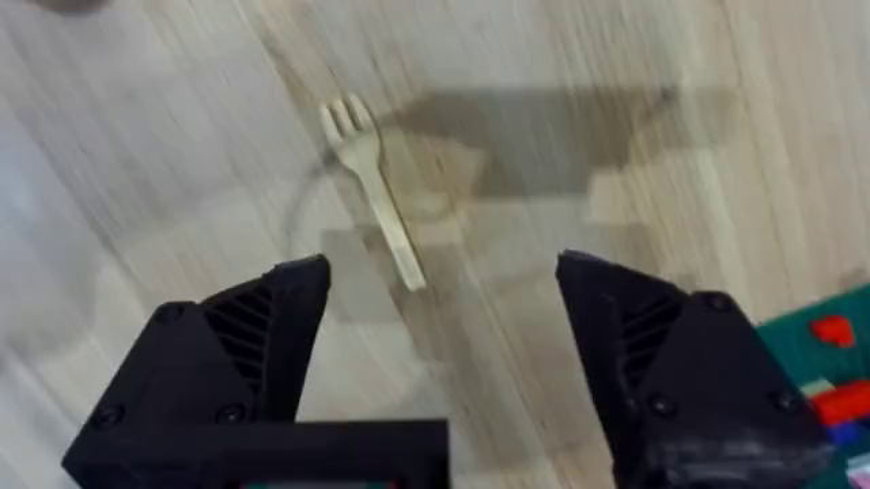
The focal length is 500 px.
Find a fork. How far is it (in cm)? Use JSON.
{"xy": [345, 116], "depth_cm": 25.7}
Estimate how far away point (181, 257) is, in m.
0.285
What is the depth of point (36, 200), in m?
0.274
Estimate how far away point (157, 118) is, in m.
0.261
